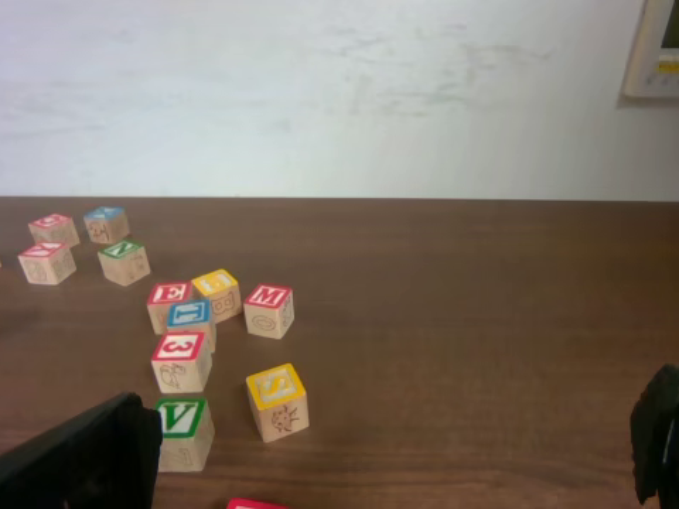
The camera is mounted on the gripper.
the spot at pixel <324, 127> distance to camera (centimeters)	58.2
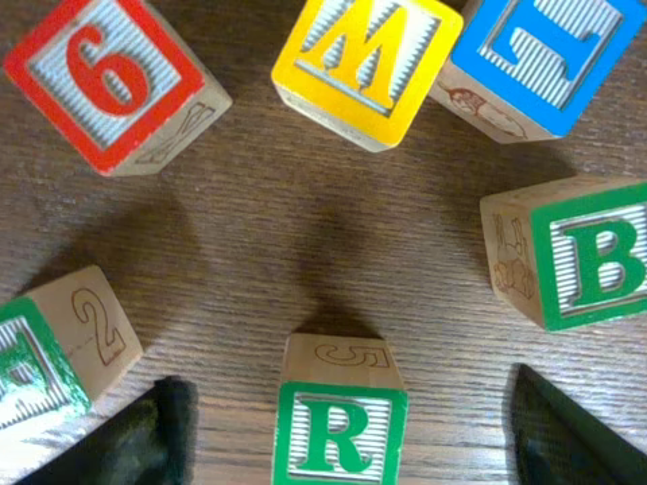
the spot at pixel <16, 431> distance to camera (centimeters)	10.3
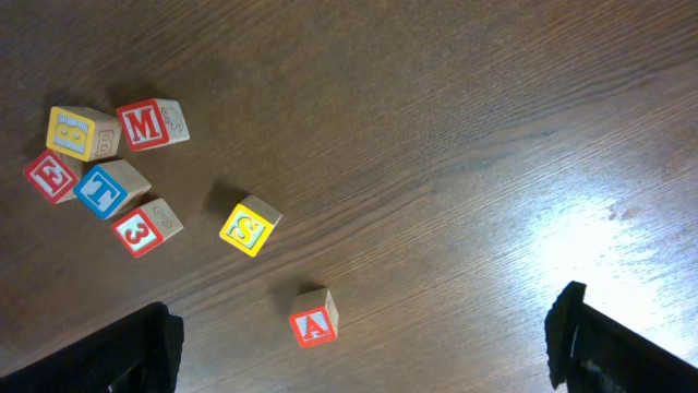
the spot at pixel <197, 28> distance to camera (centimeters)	25.5
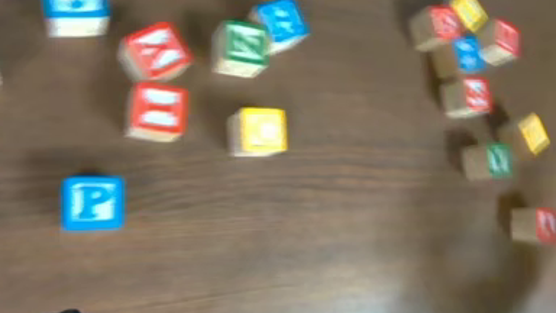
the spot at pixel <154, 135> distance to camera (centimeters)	31.6
